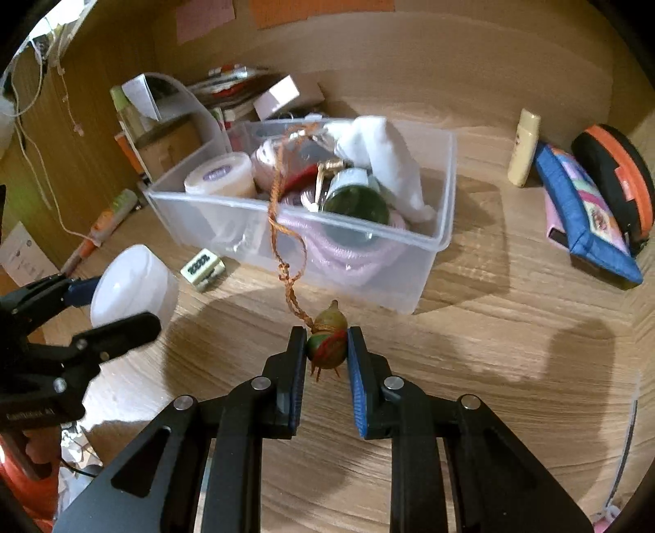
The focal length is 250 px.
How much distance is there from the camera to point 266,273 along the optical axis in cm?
20.7

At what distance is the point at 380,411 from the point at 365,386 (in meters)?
0.010

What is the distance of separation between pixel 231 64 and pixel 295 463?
1.662ft

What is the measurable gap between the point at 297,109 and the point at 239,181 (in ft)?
0.593

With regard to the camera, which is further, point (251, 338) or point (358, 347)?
point (251, 338)

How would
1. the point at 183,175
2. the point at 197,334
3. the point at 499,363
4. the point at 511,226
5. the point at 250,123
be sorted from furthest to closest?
the point at 250,123 → the point at 183,175 → the point at 511,226 → the point at 197,334 → the point at 499,363

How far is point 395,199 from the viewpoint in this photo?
17.3cm

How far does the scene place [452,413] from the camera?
64mm

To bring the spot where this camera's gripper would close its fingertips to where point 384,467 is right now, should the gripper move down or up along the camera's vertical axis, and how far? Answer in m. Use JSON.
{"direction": "down", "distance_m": 0.070}

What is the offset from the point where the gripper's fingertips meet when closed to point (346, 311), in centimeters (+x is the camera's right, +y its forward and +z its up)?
(1.5, 4.5, 0.9)

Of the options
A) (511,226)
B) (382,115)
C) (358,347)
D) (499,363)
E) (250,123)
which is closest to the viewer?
(358,347)

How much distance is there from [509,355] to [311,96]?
14.01 inches

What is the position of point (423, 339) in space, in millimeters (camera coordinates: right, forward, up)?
(65, 152, -44)

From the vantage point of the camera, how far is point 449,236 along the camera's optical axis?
106 millimetres

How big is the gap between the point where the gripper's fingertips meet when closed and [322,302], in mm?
54

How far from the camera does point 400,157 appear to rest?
0.143 meters

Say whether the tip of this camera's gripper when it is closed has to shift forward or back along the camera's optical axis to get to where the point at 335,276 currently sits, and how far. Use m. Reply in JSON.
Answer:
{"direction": "forward", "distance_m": 0.039}

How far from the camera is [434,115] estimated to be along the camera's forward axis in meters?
0.270

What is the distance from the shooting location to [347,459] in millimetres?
111

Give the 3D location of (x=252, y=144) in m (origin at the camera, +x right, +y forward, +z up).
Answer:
(-0.095, 0.298, 0.170)

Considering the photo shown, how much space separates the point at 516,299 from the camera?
0.155m

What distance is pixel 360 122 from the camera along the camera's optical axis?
0.485ft

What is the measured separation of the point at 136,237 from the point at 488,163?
1.698 feet

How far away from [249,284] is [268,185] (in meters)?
0.094

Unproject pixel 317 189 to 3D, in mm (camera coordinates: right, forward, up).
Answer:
(-4, 190, 64)

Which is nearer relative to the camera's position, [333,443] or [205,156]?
[333,443]

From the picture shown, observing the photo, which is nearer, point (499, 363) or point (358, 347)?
point (358, 347)
